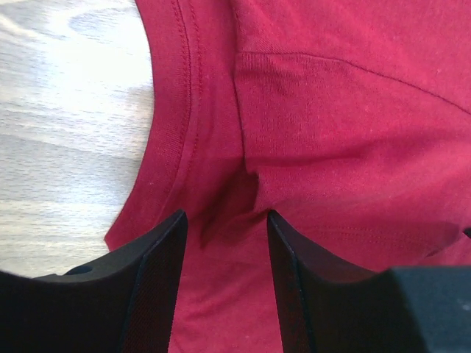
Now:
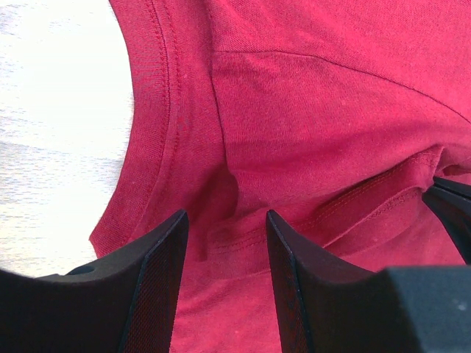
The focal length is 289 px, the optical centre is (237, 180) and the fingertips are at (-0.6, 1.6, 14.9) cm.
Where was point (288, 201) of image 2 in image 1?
[304, 206]
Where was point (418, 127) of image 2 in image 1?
[441, 136]
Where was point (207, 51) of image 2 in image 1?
[231, 51]
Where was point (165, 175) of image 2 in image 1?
[183, 176]
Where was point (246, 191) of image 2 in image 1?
[262, 195]
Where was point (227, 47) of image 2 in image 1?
[252, 48]
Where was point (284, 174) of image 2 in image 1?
[303, 179]
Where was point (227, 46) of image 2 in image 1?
[252, 47]
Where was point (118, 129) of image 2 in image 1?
[136, 128]
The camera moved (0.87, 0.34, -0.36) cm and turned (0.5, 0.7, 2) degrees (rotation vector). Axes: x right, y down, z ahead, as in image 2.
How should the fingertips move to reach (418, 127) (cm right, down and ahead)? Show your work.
Same point in image 1: (441, 136)
Lens distortion: small
Corrected for the turn = (441, 136) rotated by (-0.5, -0.7, -2) degrees = (434, 132)
Parallax in x = 434 - 418 = 16 px
Pixels from centre = 434 - 237 = 197 px
Depth = (focal length × move right - pixels from centre × move ahead) / parallax = (289 × 0.87 - 197 × (-0.36)) / 16 = (251.43 - (-70.92)) / 16 = 322.35 / 16 = 20.1 cm
Right of the camera = (x - centre x) × depth / focal length = (418 - 237) × 20.1 / 289 = 12.6 cm
Down from the camera = (y - centre y) × depth / focal length = (127 - 180) × 20.1 / 289 = -3.7 cm
From the fingertips = (right, down, depth) - fingertips = (12.6, -3.7, 20.1) - (-0.6, 1.6, 14.9) = (13.2, -5.3, 5.2) cm
If I closed now, would that point be between the fingertips? no
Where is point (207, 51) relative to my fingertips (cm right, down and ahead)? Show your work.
Same point in image 1: (231, 51)
Lens distortion: small
Corrected for the turn = (231, 51) rotated by (-0.5, -0.7, -2) degrees = (223, 54)
Parallax in x = 223 - 207 = 16 px
Pixels from centre = 223 - 237 = -14 px
Depth = (focal length × move right - pixels from centre × move ahead) / parallax = (289 × 0.87 - (-14) × (-0.36)) / 16 = (251.43 - 5.04) / 16 = 246.39 / 16 = 15.4 cm
Right of the camera = (x - centre x) × depth / focal length = (207 - 237) × 15.4 / 289 = -1.6 cm
Down from the camera = (y - centre y) × depth / focal length = (51 - 180) × 15.4 / 289 = -6.9 cm
From the fingertips = (right, down, depth) - fingertips = (-1.6, -6.9, 15.4) - (-0.6, 1.6, 14.9) = (-1.0, -8.5, 0.5) cm
If I closed now, would that point be between the fingertips? no
